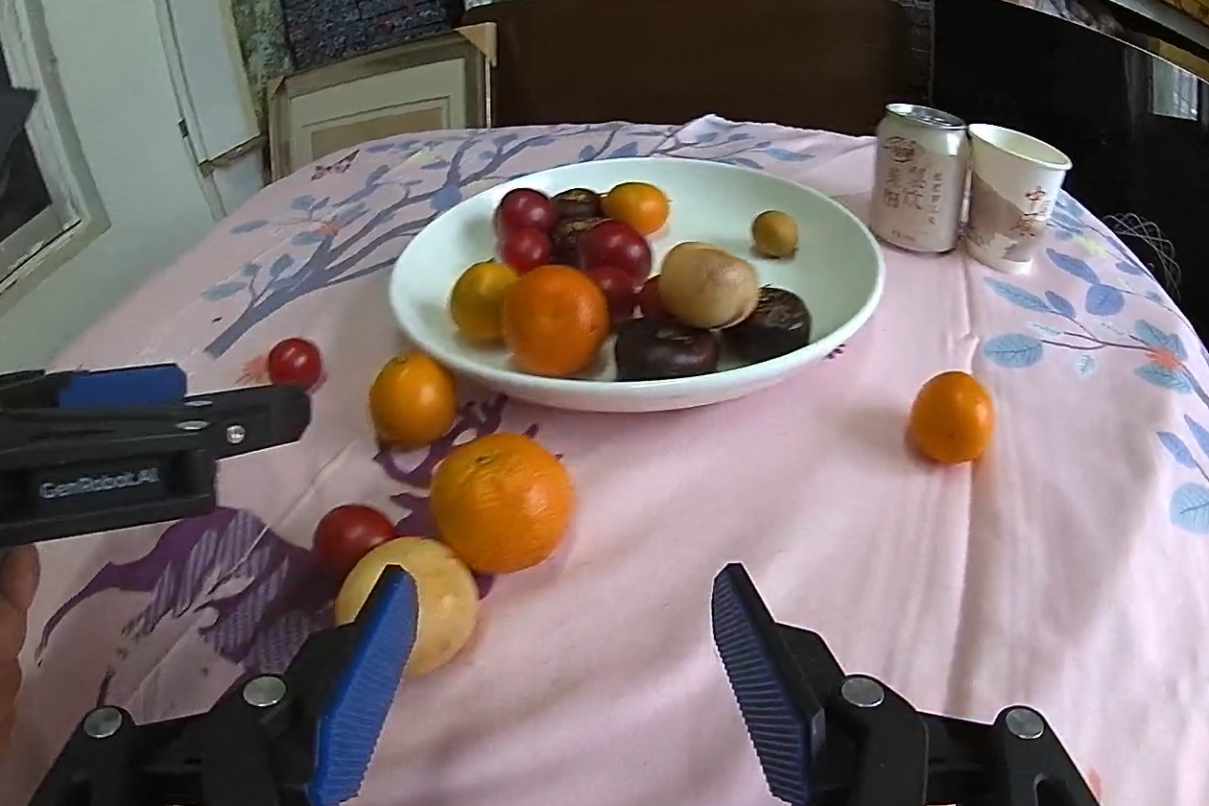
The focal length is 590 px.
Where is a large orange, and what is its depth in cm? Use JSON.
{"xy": [555, 320], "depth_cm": 23.4}
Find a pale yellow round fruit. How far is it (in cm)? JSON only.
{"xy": [448, 592], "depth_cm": 16.5}
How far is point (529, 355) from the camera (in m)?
0.242
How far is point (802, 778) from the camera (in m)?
0.065
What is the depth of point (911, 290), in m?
0.295
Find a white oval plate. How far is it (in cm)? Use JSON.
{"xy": [838, 267], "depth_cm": 28.3}
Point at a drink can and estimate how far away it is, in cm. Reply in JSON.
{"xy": [923, 146], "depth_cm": 28.0}
